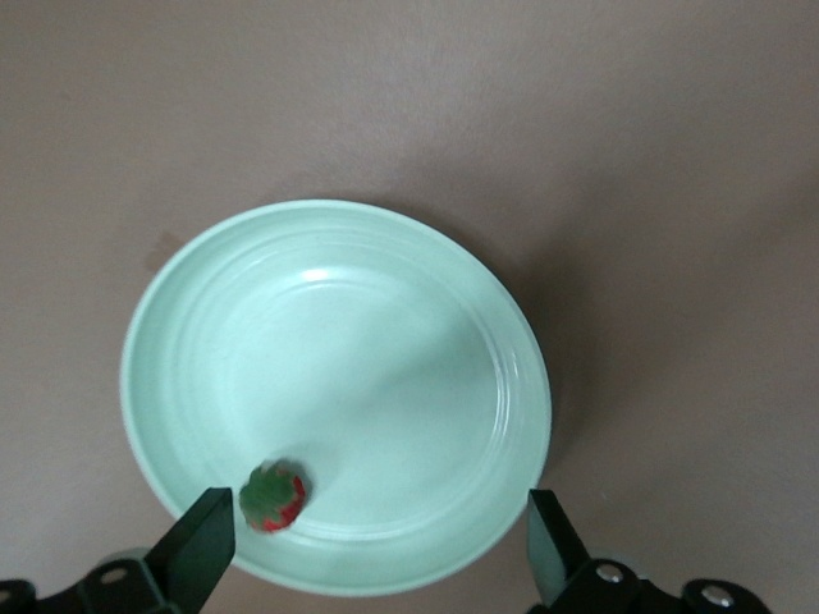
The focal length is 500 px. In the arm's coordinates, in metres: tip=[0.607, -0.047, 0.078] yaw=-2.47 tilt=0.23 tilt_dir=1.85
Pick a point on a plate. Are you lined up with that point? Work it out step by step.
Plate: pixel (486, 371)
Spot straight below the gripper: (406, 390)
Gap right in the picture ~ 0.039 m
Gap up in the picture ~ 0.012 m
Picture right, in the arm's axes = (cos(yaw), sin(yaw)) = (cos(-2.47), sin(-2.47)) = (-0.783, -0.622)
Picture up, in the arm's axes = (-sin(yaw), cos(yaw)) = (0.622, -0.783)
Move = gap right * picture right + gap up * picture up = 0.039 * (-0.783, -0.622) + 0.012 * (0.622, -0.783) = (-0.023, -0.034) m
New position = tip + move = (0.607, -0.047) + (-0.023, -0.034) = (0.584, -0.081) m
Length of the move = sqrt((-0.023)**2 + (-0.034)**2) = 0.041 m
Lined up (within 0.02 m)? 0.041 >= 0.02, so no
